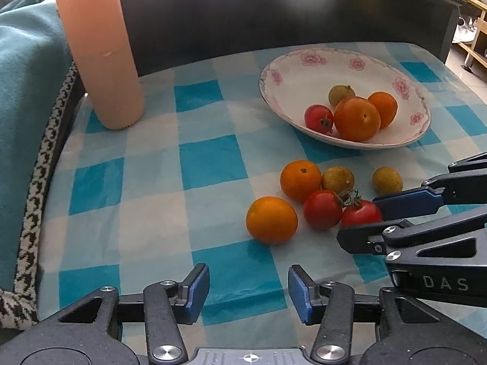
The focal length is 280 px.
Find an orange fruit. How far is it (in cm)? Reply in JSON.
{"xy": [270, 219], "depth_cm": 17.2}
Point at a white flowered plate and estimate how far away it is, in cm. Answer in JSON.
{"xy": [299, 79], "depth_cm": 28.5}
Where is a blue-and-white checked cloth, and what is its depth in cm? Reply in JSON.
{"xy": [155, 198], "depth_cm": 21.5}
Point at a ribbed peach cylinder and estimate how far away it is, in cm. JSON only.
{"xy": [99, 29], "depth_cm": 17.3}
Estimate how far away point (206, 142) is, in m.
0.249
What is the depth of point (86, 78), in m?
0.206
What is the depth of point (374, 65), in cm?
27.7
